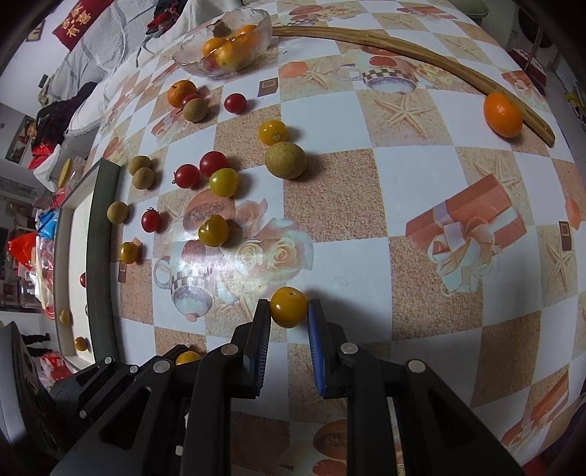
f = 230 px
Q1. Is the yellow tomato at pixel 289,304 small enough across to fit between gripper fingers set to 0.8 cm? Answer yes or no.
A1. No

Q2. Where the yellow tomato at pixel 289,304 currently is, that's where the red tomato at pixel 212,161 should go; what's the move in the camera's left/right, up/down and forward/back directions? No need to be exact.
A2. 6 cm to the right / 10 cm down / 4 cm back

